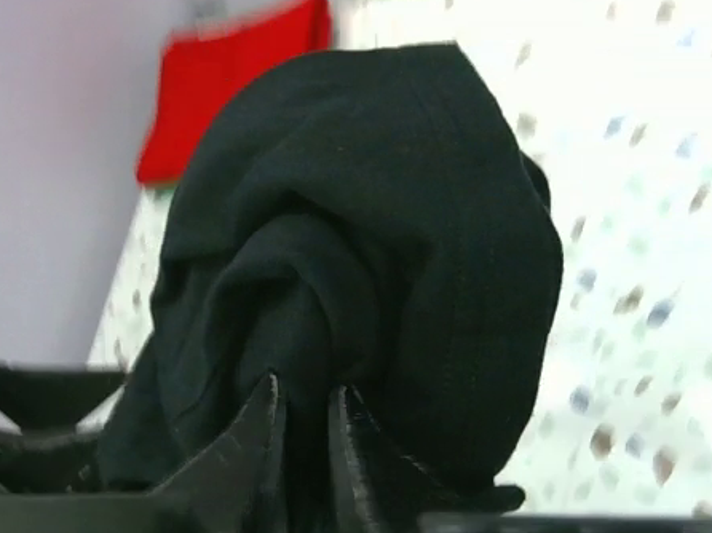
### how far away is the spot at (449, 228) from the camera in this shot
14.4 centimeters

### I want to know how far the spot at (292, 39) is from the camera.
67.5 centimeters

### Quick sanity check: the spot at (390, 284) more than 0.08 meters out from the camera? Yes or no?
yes

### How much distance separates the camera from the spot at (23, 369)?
40.0 centimeters

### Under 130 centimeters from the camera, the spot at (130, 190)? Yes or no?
yes

